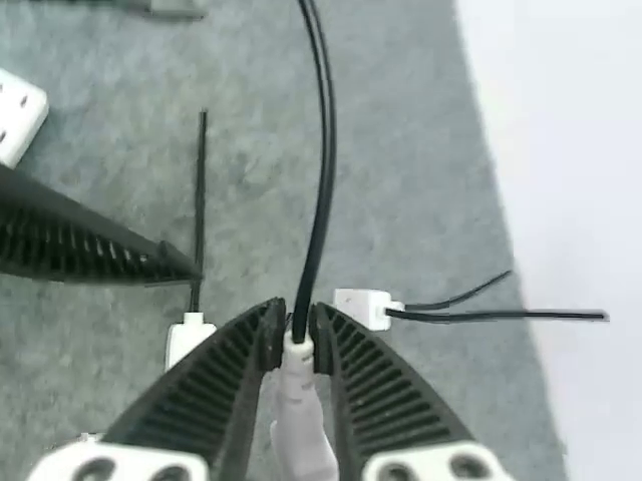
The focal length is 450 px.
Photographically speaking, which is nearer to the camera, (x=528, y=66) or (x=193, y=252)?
(x=193, y=252)

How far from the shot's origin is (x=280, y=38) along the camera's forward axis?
34.4cm

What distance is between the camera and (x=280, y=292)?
33.1 centimetres

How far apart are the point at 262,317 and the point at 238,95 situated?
24.4 cm

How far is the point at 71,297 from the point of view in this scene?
263 mm

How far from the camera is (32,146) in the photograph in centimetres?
25.8

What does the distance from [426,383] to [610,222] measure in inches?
14.29

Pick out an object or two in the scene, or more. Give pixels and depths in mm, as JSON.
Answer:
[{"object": "held plug", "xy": [297, 421], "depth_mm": 130}]

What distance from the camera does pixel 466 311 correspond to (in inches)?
16.96

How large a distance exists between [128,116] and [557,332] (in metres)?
0.422

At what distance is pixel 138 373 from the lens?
0.280m

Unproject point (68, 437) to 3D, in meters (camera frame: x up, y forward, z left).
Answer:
(-0.112, 0.258, 0.150)

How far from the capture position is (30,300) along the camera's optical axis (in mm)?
253

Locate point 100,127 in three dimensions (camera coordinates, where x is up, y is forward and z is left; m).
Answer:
(0.069, 0.276, 0.140)

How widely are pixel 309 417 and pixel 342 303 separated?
21.0 cm

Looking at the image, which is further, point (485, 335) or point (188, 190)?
point (485, 335)

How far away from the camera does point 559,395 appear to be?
0.466 meters

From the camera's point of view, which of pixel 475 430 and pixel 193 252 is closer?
pixel 193 252
